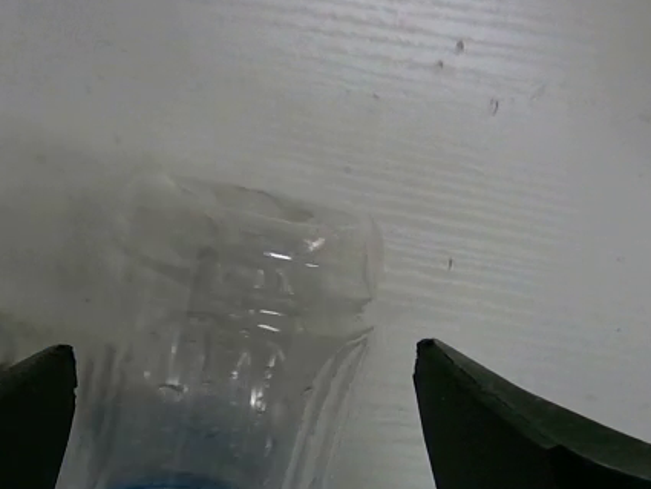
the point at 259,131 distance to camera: 16.4 cm.
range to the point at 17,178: 15.9 cm.
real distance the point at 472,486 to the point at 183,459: 10.1 cm.
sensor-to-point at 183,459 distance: 17.9 cm.
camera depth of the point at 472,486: 10.9 cm.
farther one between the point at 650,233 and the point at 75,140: The point at 650,233.
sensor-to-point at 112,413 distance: 17.5 cm.
